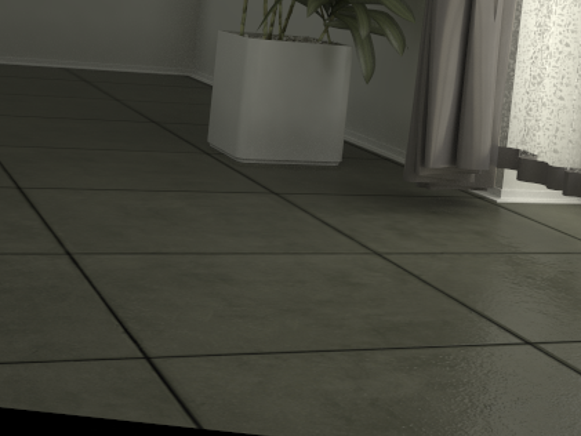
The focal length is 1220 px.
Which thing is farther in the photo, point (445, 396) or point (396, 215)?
point (396, 215)

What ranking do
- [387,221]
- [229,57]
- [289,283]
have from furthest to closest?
[229,57] → [387,221] → [289,283]

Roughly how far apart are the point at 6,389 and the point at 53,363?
0.38 feet

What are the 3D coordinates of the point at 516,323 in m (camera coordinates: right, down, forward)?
(0.38, 0.18, 2.08)

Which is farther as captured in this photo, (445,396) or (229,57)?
(229,57)

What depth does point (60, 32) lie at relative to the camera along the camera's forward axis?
18.8ft

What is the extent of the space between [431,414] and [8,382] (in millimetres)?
536

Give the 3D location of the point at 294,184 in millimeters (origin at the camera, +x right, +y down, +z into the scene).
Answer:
(11, -89, 3216)

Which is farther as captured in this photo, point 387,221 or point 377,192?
point 377,192

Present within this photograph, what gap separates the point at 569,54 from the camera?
2831 millimetres

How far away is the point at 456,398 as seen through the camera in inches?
66.4

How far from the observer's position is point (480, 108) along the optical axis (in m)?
2.93

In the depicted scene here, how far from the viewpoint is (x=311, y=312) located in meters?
2.04

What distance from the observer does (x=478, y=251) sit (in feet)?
8.54

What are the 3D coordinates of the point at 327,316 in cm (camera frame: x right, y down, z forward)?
(6, 16, 202)

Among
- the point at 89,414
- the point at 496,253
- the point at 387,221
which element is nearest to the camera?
the point at 89,414

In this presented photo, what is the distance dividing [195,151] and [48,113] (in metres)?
0.74

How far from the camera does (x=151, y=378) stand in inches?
65.5

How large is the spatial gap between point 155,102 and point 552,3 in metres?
2.17

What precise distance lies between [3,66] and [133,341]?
3.95 m

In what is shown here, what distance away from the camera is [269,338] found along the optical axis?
188 centimetres

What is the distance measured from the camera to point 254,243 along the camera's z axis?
2495 millimetres

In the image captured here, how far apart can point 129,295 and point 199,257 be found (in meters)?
0.32
